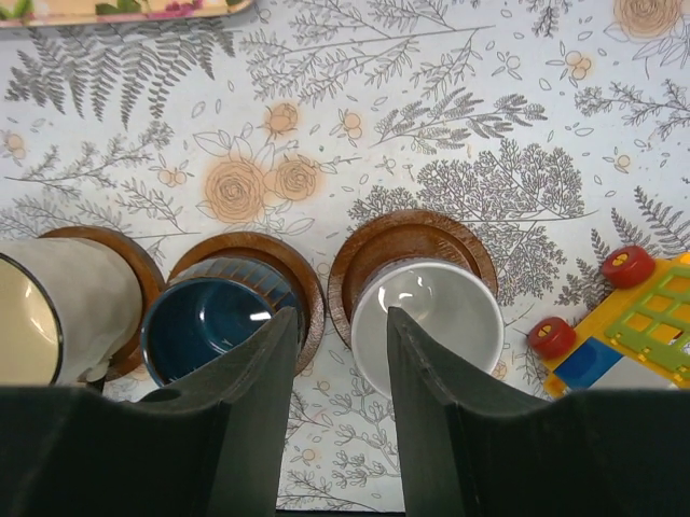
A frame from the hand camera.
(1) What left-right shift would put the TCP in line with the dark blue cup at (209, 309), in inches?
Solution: Left: 3.4in.
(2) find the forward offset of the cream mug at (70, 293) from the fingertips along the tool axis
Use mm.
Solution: 43mm.
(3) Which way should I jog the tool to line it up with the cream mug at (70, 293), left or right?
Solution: Left.
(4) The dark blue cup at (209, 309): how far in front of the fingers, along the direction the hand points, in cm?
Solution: 7.2cm.
